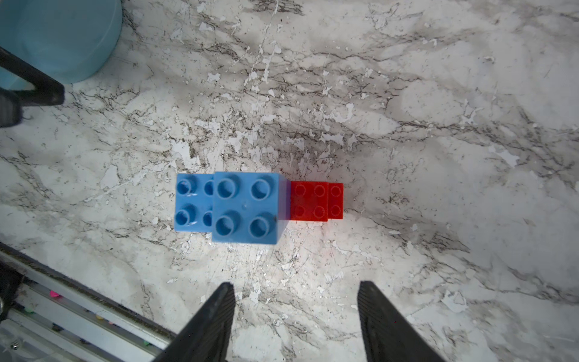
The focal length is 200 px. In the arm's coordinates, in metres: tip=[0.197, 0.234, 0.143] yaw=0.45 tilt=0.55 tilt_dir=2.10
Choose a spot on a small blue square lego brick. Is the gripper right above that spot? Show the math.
Small blue square lego brick: pixel (252, 196)
Spot straight below the gripper: (297, 239)
Error right in the image ≈ -0.018 m
Error up in the image ≈ 0.043 m
Image right, in the arm's axes = (cos(yaw), sin(yaw)) = (cos(0.45), sin(0.45)) = (0.900, 0.435)
Image up, in the arm's axes = (-sin(yaw), cos(yaw)) = (-0.435, 0.900)
Move = error right × image right + error up × image up = -0.018 × (0.900, 0.435) + 0.043 × (-0.435, 0.900) = (-0.035, 0.031) m
New position = tip + move = (0.197, 0.234) + (-0.035, 0.031) = (0.162, 0.265) m
Length of the move = √((-0.035)² + 0.031²) = 0.047 m
Lined up (within 0.02 m)? 0.047 ≥ 0.02, so no
